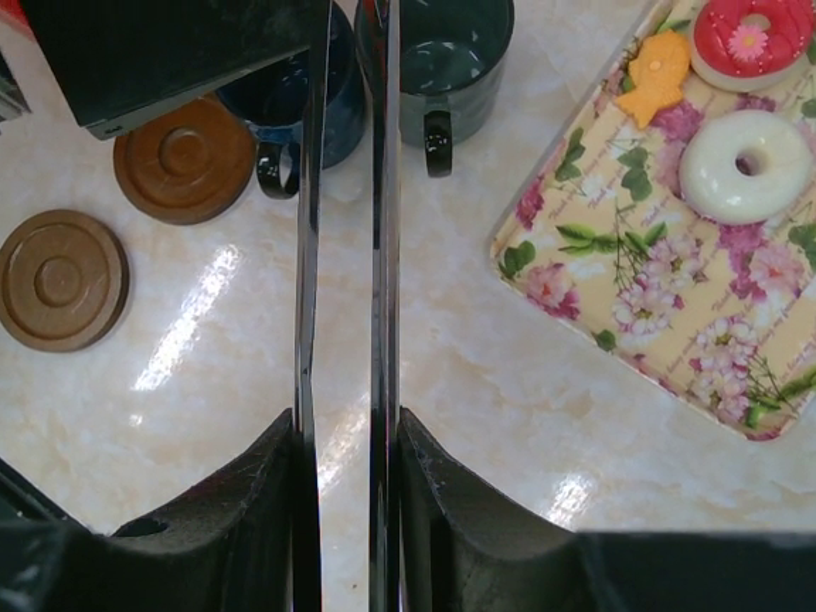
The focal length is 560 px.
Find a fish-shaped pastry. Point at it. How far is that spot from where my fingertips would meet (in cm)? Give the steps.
Where the fingertips would meet: pixel (348, 420), depth ≈ 14.9 cm
Fish-shaped pastry: pixel (660, 67), depth ≈ 35.5 cm
Forward = object depth − fingertip depth = 35.5 − 14.9 = 20.6 cm
Right of the fingertips ≈ 19.7 cm
Down from the fingertips ≈ -19.9 cm
Total distance = √(forward² + right² + down²) = √(20.6² + 19.7² + (-19.9)²) = 34.8 cm
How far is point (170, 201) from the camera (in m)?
0.41
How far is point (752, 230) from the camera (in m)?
0.35
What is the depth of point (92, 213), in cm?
42.8
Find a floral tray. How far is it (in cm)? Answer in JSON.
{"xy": [700, 303], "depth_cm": 35.5}
